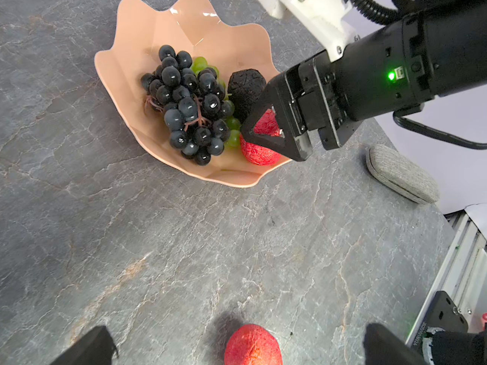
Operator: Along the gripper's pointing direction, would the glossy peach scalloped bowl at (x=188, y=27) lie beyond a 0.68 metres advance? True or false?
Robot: false
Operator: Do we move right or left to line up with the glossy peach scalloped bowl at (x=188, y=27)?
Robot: Going by the photo, left.
